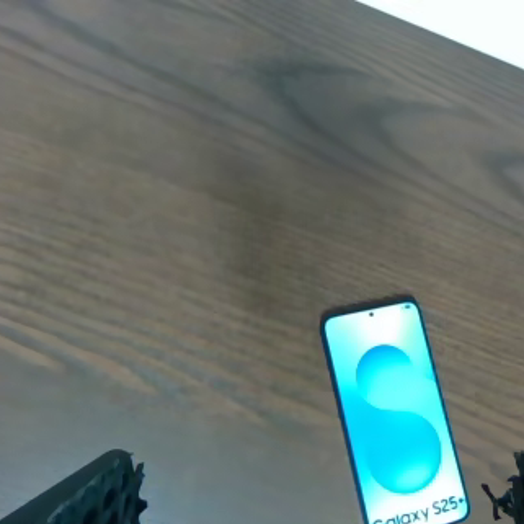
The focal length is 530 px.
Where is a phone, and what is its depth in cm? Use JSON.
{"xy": [410, 488], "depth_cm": 35.8}
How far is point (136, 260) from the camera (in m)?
0.36
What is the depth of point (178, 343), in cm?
35.1
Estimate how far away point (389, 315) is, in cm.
37.9
